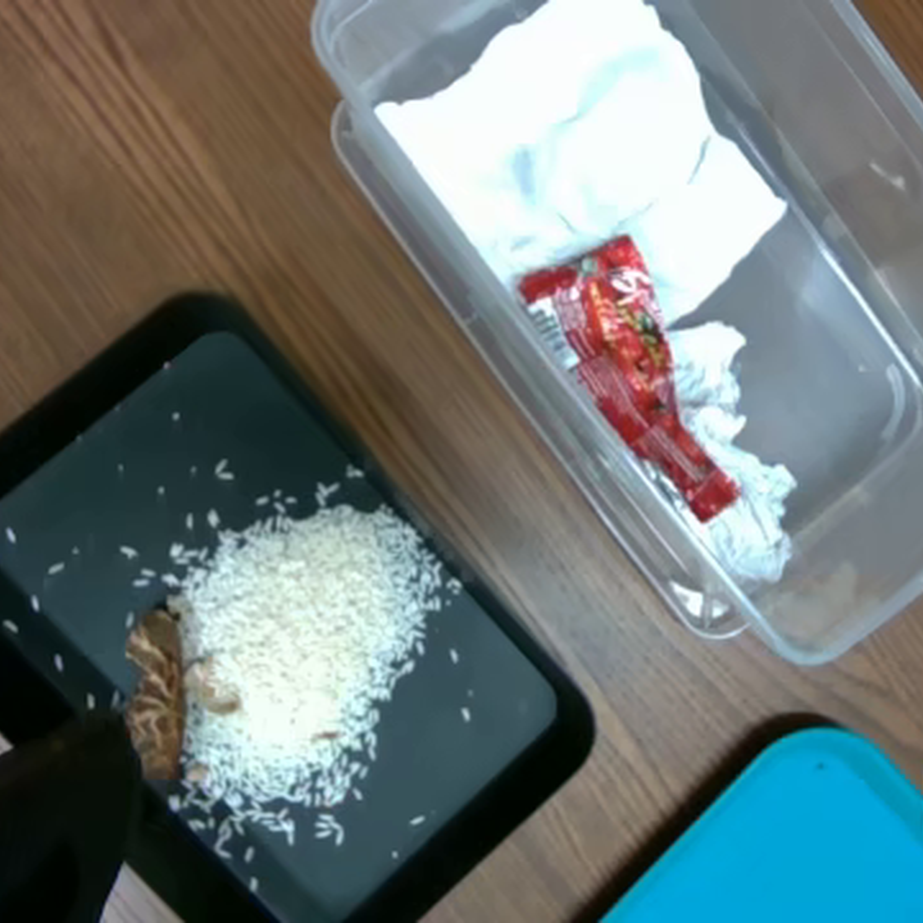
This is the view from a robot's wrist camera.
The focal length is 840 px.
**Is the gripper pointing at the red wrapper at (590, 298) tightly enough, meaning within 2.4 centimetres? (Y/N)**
N

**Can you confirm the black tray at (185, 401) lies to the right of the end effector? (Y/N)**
N

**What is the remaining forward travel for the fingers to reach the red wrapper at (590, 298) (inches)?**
about 11.9 inches

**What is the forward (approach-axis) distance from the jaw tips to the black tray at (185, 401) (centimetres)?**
about 28.6 centimetres

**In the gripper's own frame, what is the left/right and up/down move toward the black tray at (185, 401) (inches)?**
left 6.4 inches, down 2.7 inches

